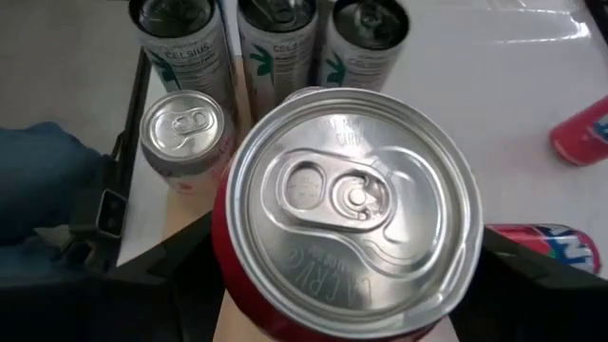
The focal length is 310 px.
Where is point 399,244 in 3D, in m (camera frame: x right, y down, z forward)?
(0.021, 0.016, 0.068)

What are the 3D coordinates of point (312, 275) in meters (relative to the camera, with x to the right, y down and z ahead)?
(0.002, 0.022, 0.065)

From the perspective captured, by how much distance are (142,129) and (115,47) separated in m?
1.395

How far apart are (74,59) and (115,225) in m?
1.323

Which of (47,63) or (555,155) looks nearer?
(555,155)

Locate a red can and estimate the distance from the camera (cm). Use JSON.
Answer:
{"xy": [351, 214], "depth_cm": 6.9}

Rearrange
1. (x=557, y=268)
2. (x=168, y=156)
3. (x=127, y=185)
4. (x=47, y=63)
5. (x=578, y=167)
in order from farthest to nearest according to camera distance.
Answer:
(x=47, y=63), (x=578, y=167), (x=127, y=185), (x=168, y=156), (x=557, y=268)

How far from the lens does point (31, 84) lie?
47.87 inches

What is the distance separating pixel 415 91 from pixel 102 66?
4.352 ft

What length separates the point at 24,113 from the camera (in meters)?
1.169

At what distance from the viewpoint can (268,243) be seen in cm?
6.7

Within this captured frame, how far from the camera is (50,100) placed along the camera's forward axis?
1196 millimetres

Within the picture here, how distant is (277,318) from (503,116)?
1.572ft

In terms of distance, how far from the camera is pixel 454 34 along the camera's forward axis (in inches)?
19.01

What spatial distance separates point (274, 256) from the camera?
0.066m

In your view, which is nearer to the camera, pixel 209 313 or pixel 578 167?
pixel 209 313

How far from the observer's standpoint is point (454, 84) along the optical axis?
1.464 feet

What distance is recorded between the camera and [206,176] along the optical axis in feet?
0.694
